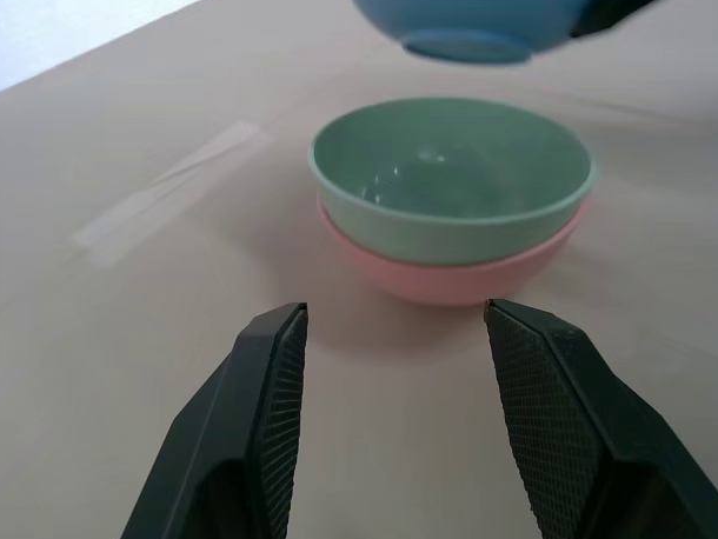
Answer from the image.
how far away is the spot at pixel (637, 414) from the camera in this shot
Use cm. Looks like 6.2 centimetres.
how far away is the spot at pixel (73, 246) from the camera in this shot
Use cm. Looks like 33.7 centimetres.
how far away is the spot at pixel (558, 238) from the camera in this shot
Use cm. Looks like 20.4 centimetres.
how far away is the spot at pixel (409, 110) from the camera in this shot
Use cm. Looks like 27.5 centimetres.
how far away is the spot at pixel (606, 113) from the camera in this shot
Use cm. Looks like 34.4 centimetres.
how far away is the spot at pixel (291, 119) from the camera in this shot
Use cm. Looks like 41.8 centimetres.
